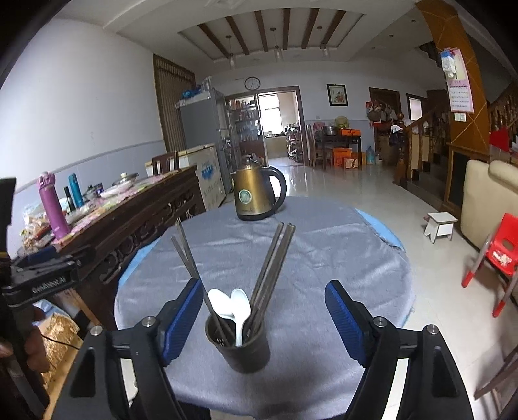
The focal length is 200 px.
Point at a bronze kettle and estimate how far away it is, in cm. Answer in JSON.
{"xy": [256, 194], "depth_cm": 70.3}
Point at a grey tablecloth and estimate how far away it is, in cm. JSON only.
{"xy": [324, 258], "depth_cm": 47.6}
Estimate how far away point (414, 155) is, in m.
2.25
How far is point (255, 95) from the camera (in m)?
3.76
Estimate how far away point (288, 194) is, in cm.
275.8
